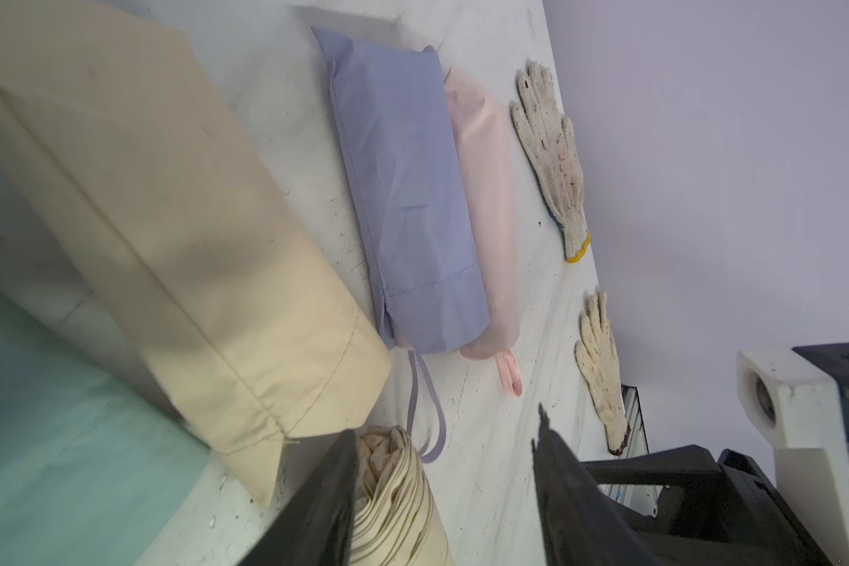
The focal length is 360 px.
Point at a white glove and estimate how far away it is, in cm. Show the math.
Position in the image: (542, 126)
Opposite edges: (521, 71), (589, 242)
Size in pixels = √((589 - 521)² + (242 - 71)²) = 184 px
Real size ≈ 22.7 cm
Distance from the camera = focal length · real size / size in pixels = 360 · 22.7 / 184 = 44.4 cm
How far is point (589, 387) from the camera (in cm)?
47.2
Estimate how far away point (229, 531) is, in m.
0.146
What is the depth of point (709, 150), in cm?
46.9
